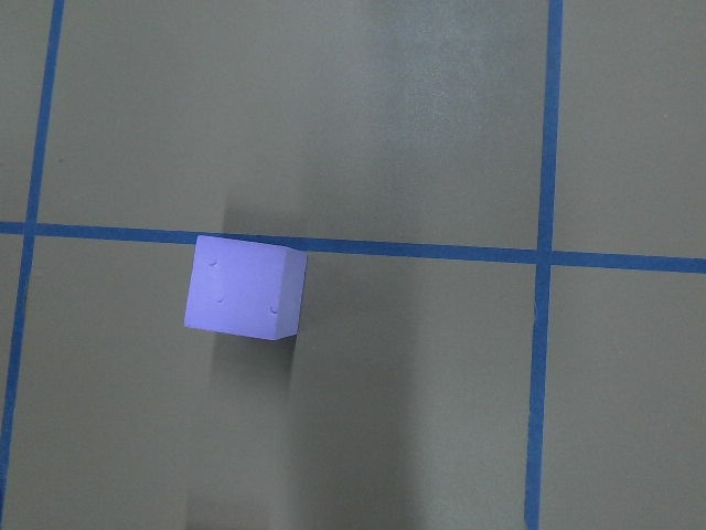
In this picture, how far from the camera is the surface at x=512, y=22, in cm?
The depth is 37.6 cm.
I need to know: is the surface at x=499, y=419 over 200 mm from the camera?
Yes.
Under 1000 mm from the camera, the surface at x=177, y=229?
Yes.
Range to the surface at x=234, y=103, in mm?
That's 398 mm.
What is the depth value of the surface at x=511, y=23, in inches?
Its depth is about 14.8 in.
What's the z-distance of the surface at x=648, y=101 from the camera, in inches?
Estimated at 14.2 in.
